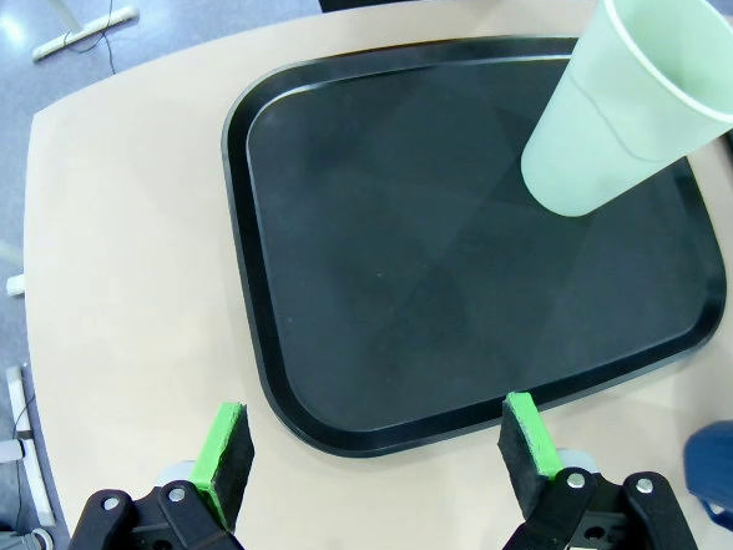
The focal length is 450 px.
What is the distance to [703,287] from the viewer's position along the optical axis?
0.281 m

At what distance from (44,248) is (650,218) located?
1.509 feet

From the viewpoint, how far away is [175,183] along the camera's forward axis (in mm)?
295

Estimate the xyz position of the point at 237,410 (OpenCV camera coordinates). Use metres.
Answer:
(-0.038, 0.040, 0.125)

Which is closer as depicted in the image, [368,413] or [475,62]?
[368,413]

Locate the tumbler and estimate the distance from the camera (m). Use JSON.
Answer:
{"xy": [632, 96], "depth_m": 0.153}

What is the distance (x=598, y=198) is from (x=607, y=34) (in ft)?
0.420

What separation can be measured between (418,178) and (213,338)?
0.168m

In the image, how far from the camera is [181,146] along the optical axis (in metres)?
0.301

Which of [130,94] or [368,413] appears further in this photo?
[130,94]

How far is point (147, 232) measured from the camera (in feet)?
0.941

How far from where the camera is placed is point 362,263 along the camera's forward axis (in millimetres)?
281

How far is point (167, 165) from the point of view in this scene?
0.297 meters

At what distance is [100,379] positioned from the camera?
265 mm

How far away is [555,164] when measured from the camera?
245mm

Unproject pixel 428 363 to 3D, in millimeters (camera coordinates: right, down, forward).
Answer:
(37, 54, 269)

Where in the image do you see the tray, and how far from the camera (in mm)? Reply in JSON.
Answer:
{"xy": [414, 253], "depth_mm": 283}

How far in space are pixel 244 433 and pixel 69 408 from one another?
22.3cm
